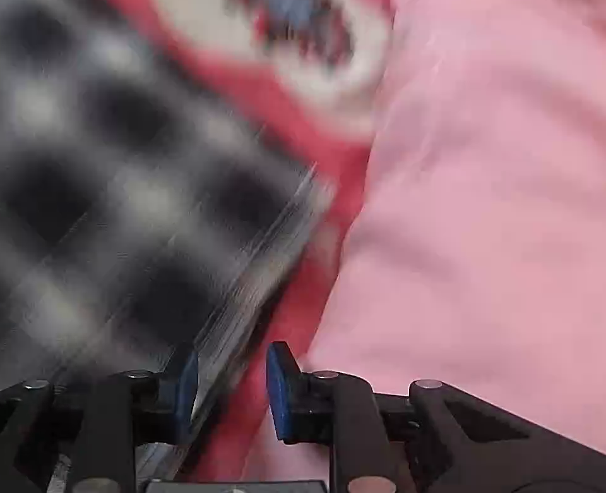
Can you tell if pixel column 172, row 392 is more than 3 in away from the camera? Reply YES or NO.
YES.
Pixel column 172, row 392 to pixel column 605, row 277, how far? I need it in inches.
Around 6.3 in.
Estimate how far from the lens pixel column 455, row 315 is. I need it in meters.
Around 0.170 m.
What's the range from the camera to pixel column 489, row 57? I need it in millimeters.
Around 253 mm.
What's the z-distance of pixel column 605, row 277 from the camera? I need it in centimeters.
Around 15.5 cm.
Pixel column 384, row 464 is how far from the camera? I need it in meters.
Around 0.064 m.
